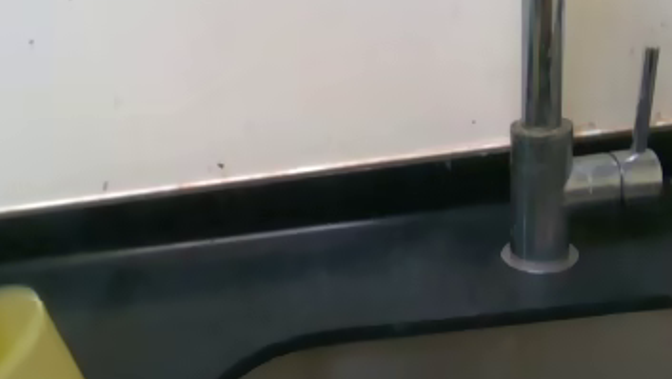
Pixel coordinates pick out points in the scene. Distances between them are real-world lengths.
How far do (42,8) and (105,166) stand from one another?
12.6 centimetres

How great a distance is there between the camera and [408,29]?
0.456 m

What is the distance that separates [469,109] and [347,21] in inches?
4.42

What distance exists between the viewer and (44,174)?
49.5 cm

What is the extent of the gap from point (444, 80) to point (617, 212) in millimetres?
156

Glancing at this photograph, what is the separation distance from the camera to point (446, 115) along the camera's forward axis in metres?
0.480

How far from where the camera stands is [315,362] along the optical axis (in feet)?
1.238

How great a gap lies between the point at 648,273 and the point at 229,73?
31.2 centimetres

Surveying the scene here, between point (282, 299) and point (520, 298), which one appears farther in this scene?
point (282, 299)

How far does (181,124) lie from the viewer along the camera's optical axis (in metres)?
0.480

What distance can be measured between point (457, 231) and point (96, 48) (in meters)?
0.300

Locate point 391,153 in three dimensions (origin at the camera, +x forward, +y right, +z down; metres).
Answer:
(0.491, 0.042, -0.028)

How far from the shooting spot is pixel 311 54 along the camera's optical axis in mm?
461

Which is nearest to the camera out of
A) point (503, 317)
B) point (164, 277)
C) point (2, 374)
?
point (2, 374)

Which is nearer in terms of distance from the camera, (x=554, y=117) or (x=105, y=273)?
(x=554, y=117)

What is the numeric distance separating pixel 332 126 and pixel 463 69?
105mm

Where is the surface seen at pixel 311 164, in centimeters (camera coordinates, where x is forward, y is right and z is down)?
(49.4, -2.0, -1.9)

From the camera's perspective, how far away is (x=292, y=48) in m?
0.459

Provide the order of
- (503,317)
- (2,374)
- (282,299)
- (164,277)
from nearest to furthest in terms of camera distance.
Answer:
(2,374), (503,317), (282,299), (164,277)

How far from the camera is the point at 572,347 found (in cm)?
37.8

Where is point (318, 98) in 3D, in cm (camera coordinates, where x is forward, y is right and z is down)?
(47.4, -1.4, -6.8)

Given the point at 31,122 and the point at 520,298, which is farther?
the point at 31,122

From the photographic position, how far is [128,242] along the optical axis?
50.3 cm
